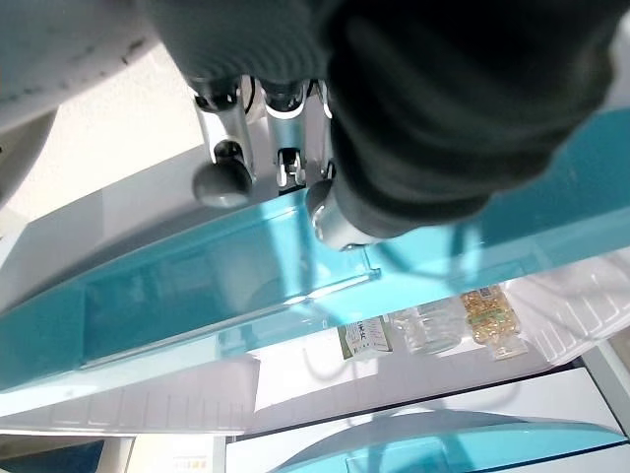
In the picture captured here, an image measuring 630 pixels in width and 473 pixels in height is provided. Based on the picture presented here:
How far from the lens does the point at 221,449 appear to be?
395mm

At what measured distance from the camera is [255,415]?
402 millimetres
